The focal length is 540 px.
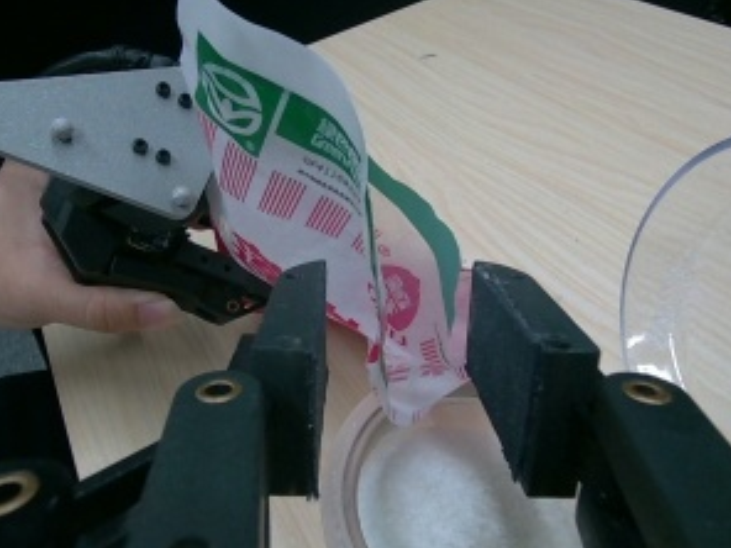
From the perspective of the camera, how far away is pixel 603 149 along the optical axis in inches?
14.94

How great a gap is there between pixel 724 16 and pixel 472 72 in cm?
147.2

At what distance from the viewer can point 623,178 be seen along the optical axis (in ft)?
1.169

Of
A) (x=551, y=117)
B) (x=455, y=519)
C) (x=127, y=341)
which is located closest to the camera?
(x=455, y=519)

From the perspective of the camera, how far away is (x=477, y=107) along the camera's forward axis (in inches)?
17.06

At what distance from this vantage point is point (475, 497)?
0.167m

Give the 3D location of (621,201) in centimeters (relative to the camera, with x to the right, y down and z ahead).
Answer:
(16.2, -4.6, 34.2)

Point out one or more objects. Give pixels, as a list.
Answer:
- clear round container (423,494)

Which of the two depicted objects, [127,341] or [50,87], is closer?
[50,87]

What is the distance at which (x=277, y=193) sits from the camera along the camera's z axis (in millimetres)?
151

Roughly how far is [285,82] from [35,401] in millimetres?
391

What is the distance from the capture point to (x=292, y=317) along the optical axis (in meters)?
0.083

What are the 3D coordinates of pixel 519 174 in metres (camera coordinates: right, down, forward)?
(0.106, -0.069, 0.370)

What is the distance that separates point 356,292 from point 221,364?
155 millimetres

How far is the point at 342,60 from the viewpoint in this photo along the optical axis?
0.516 meters

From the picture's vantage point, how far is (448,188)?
368 mm

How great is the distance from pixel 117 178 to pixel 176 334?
0.177 m

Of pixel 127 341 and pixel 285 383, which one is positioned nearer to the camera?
pixel 285 383
